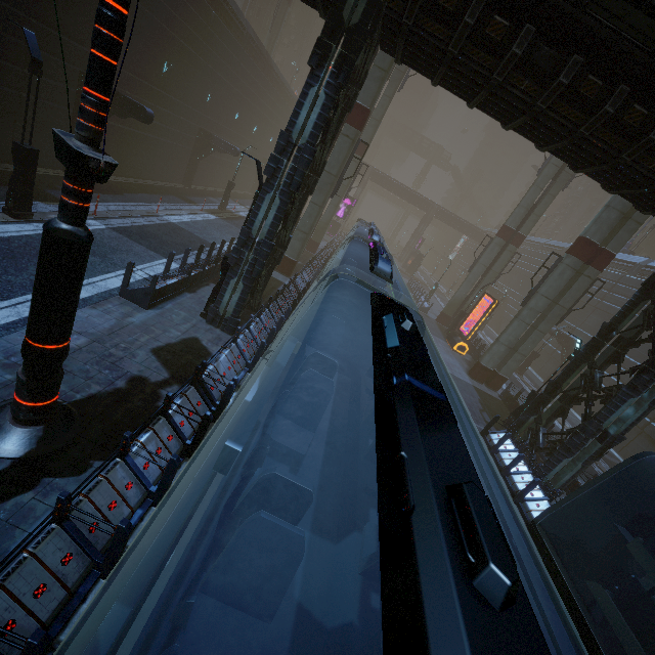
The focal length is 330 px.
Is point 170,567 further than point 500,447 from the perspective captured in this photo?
No

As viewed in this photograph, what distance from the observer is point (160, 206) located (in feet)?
67.7

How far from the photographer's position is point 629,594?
7.13 meters

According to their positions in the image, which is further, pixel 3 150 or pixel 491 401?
pixel 491 401

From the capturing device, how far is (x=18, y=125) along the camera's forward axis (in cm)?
1475

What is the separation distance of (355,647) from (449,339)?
26058 mm

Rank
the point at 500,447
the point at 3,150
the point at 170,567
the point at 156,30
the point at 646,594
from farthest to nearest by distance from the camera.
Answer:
the point at 156,30 → the point at 3,150 → the point at 500,447 → the point at 646,594 → the point at 170,567

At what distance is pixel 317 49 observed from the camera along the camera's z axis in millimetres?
8539

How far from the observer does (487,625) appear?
1.08m

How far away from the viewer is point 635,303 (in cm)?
1231

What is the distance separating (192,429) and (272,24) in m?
49.6

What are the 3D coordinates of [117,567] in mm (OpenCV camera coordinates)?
(-3106, 3544, 4836)

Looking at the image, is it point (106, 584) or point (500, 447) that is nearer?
point (106, 584)

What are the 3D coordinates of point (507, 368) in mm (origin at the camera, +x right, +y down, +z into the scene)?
(11526, 2660, 21016)

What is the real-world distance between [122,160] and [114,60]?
72.9 feet

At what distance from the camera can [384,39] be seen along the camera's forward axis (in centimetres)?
930

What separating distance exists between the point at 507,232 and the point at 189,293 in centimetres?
2658

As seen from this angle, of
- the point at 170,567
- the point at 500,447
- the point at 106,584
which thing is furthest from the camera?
the point at 500,447

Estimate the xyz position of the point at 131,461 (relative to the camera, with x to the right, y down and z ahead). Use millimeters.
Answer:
(-3303, 2251, 5520)

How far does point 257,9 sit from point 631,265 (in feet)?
183

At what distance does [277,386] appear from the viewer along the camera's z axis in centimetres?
753

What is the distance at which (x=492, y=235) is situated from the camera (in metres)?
59.1

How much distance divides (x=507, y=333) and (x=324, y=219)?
696 inches
